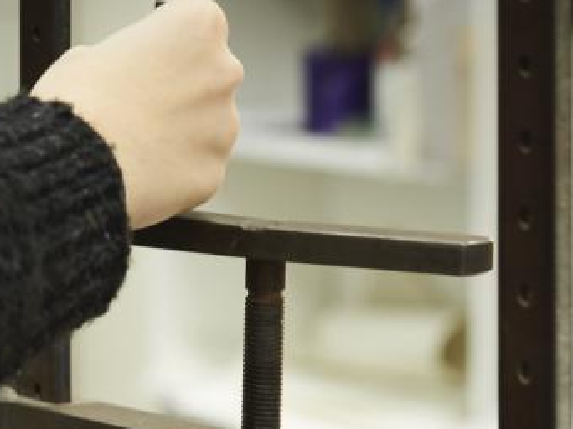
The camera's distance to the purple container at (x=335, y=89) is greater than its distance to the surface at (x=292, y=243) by 9.4 ft.
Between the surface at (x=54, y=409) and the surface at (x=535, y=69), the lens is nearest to the surface at (x=535, y=69).
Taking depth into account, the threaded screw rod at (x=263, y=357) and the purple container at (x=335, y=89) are 9.4 ft apart.
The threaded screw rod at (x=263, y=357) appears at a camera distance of 4.3 ft.
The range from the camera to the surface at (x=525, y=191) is 3.9 ft.
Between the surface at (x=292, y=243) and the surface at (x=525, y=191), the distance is 0.4 ft.
